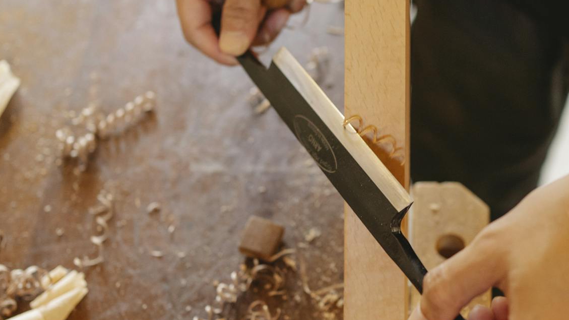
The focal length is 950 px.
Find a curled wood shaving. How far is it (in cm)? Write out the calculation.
Pixel: (100, 229)
Edges: (87, 267), (108, 191)
Span in the image = sqrt((108 - 87)^2 + (267 - 191)^2) = 79 px
Actual span: about 5.3 cm
Distance from the camera = focal length * actual span / span in the image = 950 * 5.3 / 79 = 63.7 cm
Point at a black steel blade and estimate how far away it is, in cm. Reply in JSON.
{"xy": [350, 180], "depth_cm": 50.8}
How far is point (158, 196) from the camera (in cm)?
64.5
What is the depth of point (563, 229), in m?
0.452
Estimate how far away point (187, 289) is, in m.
0.605
